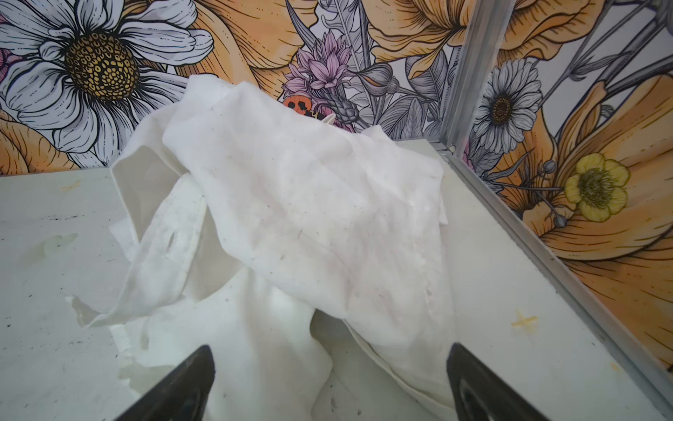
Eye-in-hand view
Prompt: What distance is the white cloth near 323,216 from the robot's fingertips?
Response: It measures 8.4 centimetres.

